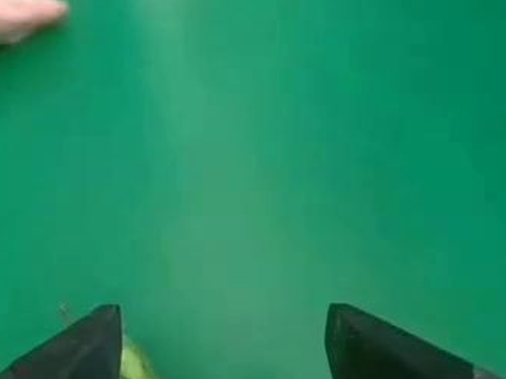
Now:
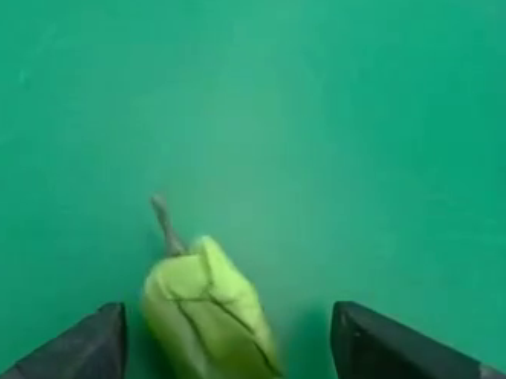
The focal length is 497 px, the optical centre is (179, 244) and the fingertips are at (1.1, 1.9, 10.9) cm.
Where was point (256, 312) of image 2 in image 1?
[138, 369]
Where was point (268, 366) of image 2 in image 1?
out of view
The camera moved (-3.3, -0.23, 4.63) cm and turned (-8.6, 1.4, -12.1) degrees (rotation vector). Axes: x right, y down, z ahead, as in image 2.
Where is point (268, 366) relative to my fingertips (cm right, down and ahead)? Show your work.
Same point in image 1: out of view, so can't triangulate
Depth ≈ 10.2 cm
Right of the camera = (x − centre x) × depth / focal length = (268 − 179) × 10.2 / 497 = 1.8 cm
Down from the camera = (y − centre y) × depth / focal length = (366 − 244) × 10.2 / 497 = 2.5 cm
From the fingertips = (right, down, depth) − fingertips = (1.8, 2.5, 10.2) − (1.1, 1.9, 10.9) = (0.7, 0.6, -0.7) cm
Between the fingers? yes
